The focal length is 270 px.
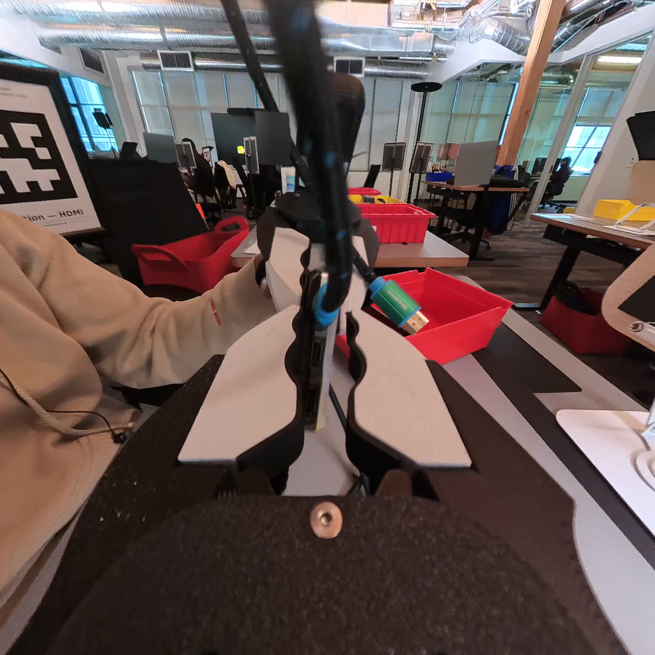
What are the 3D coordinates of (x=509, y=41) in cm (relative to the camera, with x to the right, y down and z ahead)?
(266.3, -418.0, 402.1)

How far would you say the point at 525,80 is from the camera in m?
3.405

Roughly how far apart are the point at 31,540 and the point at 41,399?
0.425 ft

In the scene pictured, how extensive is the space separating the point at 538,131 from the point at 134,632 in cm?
708.5

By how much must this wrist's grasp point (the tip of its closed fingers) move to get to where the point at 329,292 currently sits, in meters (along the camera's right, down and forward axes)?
(0.002, -0.005, -0.040)

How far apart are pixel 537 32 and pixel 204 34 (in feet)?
15.678

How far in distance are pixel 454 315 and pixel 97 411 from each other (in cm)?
66.2

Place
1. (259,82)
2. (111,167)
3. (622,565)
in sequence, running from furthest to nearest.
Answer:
1. (111,167)
2. (622,565)
3. (259,82)

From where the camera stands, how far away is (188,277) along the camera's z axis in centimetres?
86.7

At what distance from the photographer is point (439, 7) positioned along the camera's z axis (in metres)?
4.208

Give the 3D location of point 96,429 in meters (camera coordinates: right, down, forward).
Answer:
(-0.297, 0.131, 0.353)

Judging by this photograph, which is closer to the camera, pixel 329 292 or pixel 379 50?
pixel 329 292

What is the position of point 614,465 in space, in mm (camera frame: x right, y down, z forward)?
(353, 169, 338)

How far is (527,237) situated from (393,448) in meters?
5.652

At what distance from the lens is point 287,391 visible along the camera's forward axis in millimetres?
81

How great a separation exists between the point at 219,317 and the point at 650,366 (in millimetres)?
2447

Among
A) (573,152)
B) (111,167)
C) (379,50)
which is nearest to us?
(111,167)

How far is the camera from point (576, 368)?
505 mm

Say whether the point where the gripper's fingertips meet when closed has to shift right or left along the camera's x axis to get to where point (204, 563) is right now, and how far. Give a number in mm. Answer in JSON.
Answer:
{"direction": "left", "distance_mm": 19}

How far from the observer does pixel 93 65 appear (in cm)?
497.0

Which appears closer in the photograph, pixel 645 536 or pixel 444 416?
pixel 444 416

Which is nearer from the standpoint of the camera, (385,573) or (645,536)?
(385,573)

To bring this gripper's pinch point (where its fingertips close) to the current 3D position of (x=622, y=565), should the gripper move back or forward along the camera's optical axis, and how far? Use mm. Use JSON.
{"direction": "forward", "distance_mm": 112}

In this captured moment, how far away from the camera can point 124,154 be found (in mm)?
3094

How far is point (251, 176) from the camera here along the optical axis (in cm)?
281.8

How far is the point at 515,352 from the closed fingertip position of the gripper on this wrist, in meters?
0.548

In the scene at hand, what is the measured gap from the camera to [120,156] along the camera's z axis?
3103 mm
